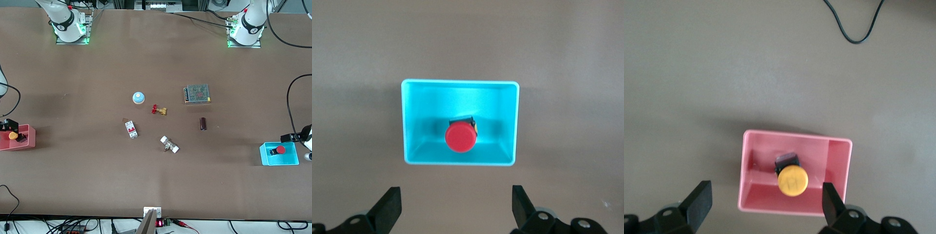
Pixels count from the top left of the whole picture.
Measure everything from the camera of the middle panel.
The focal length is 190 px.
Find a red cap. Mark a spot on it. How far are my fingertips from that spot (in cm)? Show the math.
Where the fingertips would meet: at (457, 190), depth ≈ 16.4 cm
Red cap: at (460, 137), depth ≈ 23.0 cm
Ahead = object depth − fingertip depth = 23.0 − 16.4 = 6.6 cm
Right of the fingertips ≈ 0.0 cm
Down from the fingertips ≈ -4.0 cm
Total distance = √(ahead² + right² + down²) = √(6.6² + 0.0² + (-4.0)²) = 7.7 cm
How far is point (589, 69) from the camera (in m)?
0.294
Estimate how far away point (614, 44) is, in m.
0.288
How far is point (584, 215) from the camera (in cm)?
33.8
